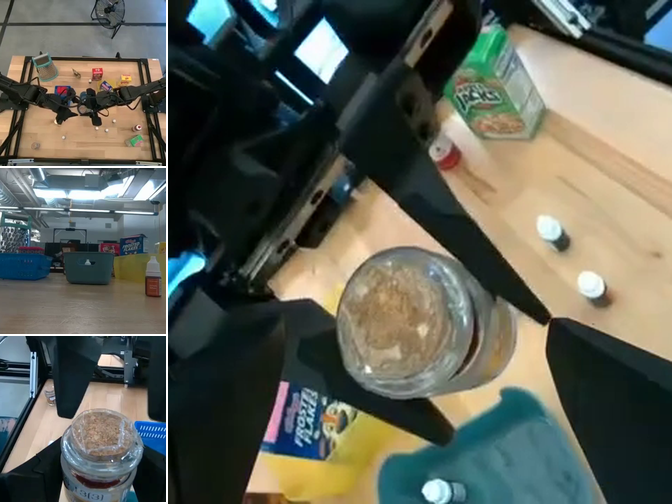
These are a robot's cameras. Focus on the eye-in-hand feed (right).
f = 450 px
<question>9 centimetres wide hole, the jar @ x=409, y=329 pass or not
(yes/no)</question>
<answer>yes</answer>
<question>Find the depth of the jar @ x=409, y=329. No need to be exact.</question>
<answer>0.12 metres</answer>
